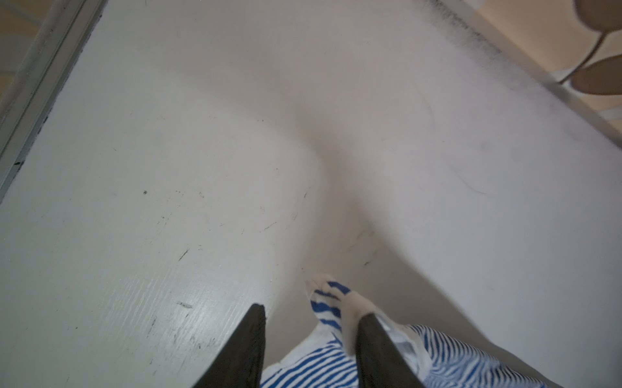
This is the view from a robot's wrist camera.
* **far object point (x=438, y=140) vs point (x=233, y=362):** point (x=438, y=140)
* **point (x=179, y=346) distance from viewpoint (centimeters):** 21.4
* **point (x=142, y=353) camera depth (centimeters):** 21.0
